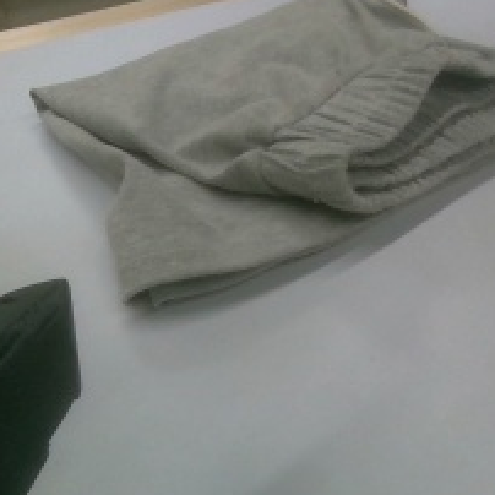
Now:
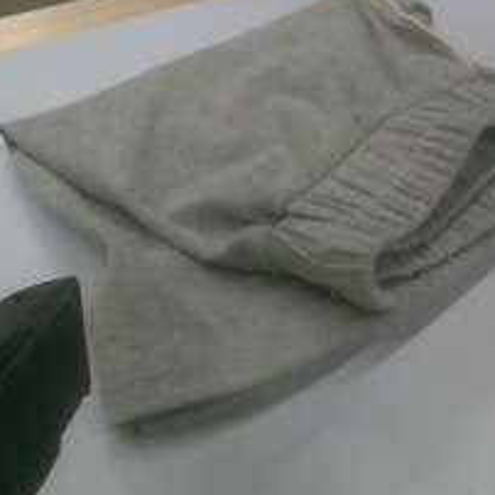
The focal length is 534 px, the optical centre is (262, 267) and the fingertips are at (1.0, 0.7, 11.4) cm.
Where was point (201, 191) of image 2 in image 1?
[204, 131]
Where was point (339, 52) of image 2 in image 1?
[325, 28]
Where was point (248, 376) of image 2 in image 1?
[243, 260]
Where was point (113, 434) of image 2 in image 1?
[129, 310]
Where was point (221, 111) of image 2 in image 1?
[222, 76]
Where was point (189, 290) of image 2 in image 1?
[194, 205]
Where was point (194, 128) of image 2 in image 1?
[199, 89]
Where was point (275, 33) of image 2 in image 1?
[271, 18]
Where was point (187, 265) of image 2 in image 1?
[192, 188]
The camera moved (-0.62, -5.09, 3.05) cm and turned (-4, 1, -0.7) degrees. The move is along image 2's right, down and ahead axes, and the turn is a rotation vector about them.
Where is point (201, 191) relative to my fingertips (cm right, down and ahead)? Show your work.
Same point in image 1: (204, 131)
Lens distortion: small
Corrected for the turn = (204, 131) rotated by (4, -1, 0.7) degrees = (195, 89)
Disparity in y = 89 - 191 = -102 px
Pixels from centre = 89 - 267 = -178 px
Depth = (focal length * move down - pixels from centre * move ahead) / disparity = (534 * (-5.09) - (-178) * 3.05) / (-102) = (-2718.06 - (-542.9)) / (-102) = -2175.16 / (-102) = 21.3 cm
Right of the camera = (x - centre x) * depth / focal length = (201 - 262) * 21.3 / 534 = -2.4 cm
Down from the camera = (y - centre y) * depth / focal length = (191 - 267) * 21.3 / 534 = -3.0 cm
From the fingertips = (right, down, depth) - fingertips = (-2.4, -3.0, 21.3) - (1.0, 0.7, 11.4) = (-3.4, -3.7, 9.9) cm
Would the fingertips close on that exact spot? no
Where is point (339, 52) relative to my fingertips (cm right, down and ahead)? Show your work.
Same point in image 1: (325, 28)
Lens distortion: small
Corrected for the turn = (325, 28) rotated by (4, -1, 0.7) degrees = (321, -17)
Disparity in y = -17 - 52 = -69 px
Pixels from centre = -17 - 267 = -284 px
Depth = (focal length * move down - pixels from centre * move ahead) / disparity = (534 * (-5.09) - (-284) * 3.05) / (-69) = (-2718.06 - (-866.2)) / (-69) = -1851.86 / (-69) = 26.8 cm
Right of the camera = (x - centre x) * depth / focal length = (339 - 262) * 26.8 / 534 = 3.9 cm
Down from the camera = (y - centre y) * depth / focal length = (52 - 267) * 26.8 / 534 = -10.8 cm
From the fingertips = (right, down, depth) - fingertips = (3.9, -10.8, 26.8) - (1.0, 0.7, 11.4) = (2.9, -11.5, 15.4) cm
Would the fingertips close on that exact spot? no
